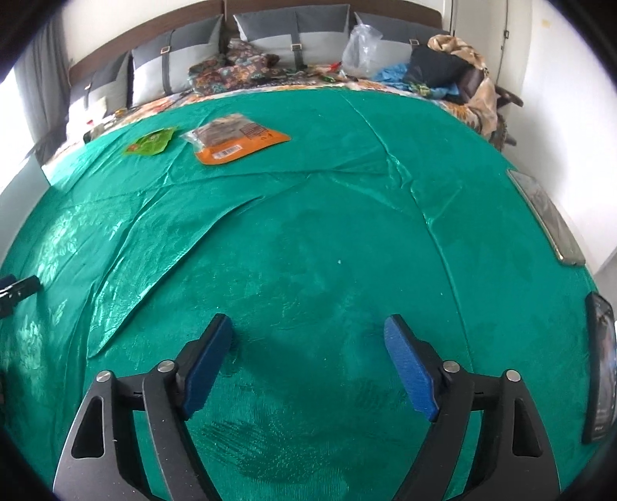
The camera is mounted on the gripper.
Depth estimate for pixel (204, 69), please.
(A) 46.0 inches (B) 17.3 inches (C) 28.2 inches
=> C
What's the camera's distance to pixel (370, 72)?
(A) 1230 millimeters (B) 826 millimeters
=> B
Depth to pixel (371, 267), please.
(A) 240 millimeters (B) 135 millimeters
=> B
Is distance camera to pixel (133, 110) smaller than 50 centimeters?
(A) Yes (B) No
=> B
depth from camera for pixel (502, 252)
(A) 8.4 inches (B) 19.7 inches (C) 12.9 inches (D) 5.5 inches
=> D
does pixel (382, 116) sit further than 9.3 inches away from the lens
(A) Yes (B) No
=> A
